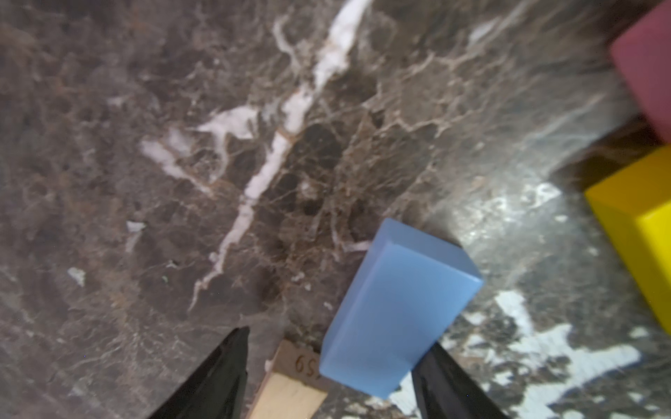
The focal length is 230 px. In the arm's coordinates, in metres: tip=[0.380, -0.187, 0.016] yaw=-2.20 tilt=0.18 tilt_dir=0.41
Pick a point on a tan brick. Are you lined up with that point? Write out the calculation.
Tan brick: pixel (290, 388)
Where the gripper would land: (328, 340)
Error right in the image ≈ -0.014 m
Error up in the image ≈ -0.016 m
Image right, in the arm's axes = (cos(yaw), sin(yaw)) = (cos(-2.20), sin(-2.20)) = (-0.589, -0.808)
Image up, in the arm's axes = (-sin(yaw), cos(yaw)) = (0.808, -0.589)
Move = error right * image right + error up * image up = -0.014 * (-0.589, -0.808) + (-0.016) * (0.808, -0.589) = (-0.005, 0.021) m
New position = tip + move = (0.380, -0.187) + (-0.005, 0.021) = (0.375, -0.166) m
Distance to move = sqrt((-0.005)^2 + 0.021^2) = 0.022 m
Lined up (within 0.02 m)? 0.022 >= 0.02, so no
